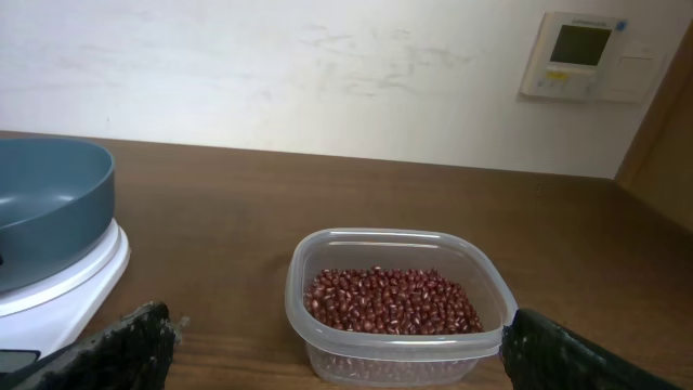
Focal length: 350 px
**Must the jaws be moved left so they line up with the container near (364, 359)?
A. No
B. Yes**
A

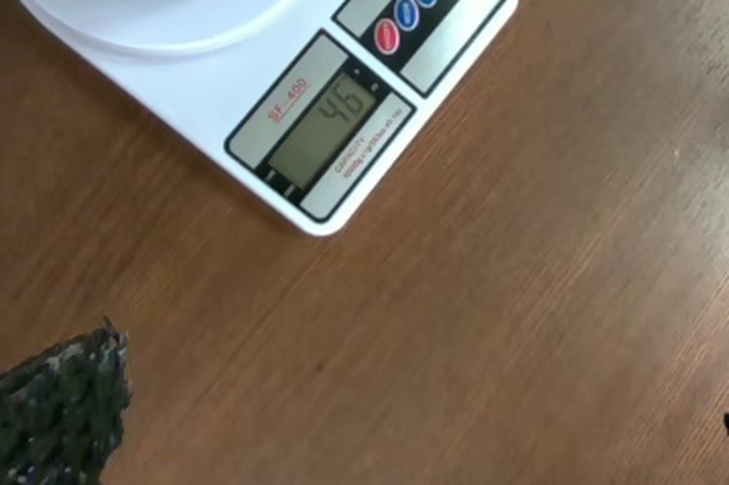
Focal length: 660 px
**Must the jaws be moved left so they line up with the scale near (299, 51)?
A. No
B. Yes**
B

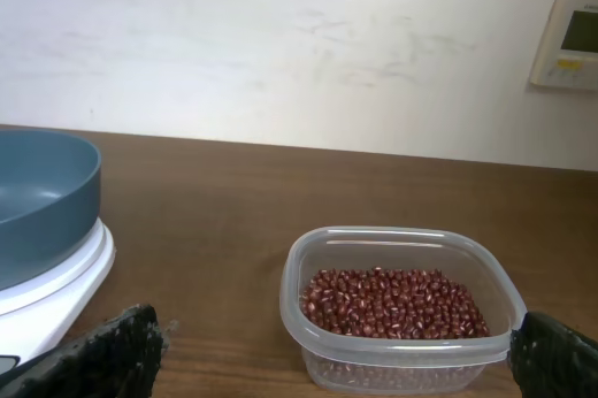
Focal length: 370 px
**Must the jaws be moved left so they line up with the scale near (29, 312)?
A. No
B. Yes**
B

